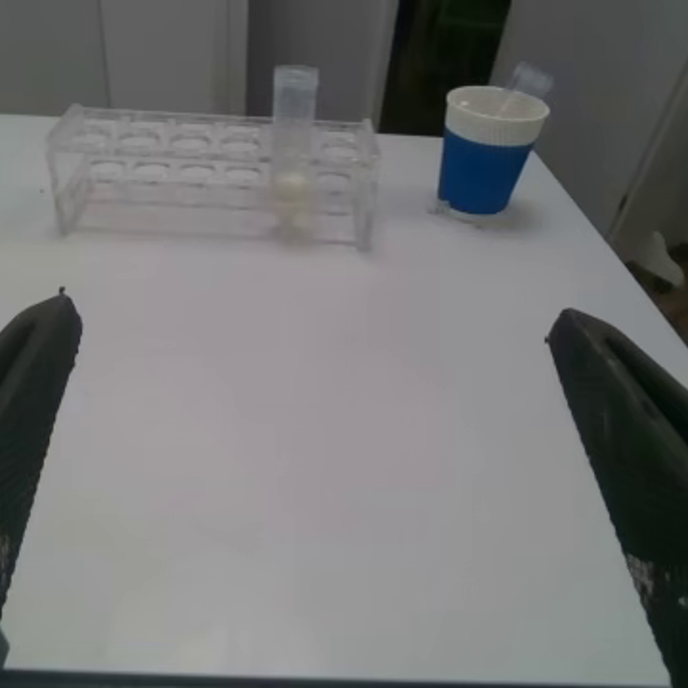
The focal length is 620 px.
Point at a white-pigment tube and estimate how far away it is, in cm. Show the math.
Pixel: (293, 155)
Opposite edges: (290, 239), (296, 66)
Apparent size = √((296 - 290)² + (239 - 66)²) = 173 px
Actual size ≈ 12.3 cm
Distance = focal length × actual size / apparent size = 620 × 12.3 / 173 = 44.1 cm
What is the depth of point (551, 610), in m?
0.26
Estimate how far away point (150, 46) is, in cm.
122.0
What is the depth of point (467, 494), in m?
0.30
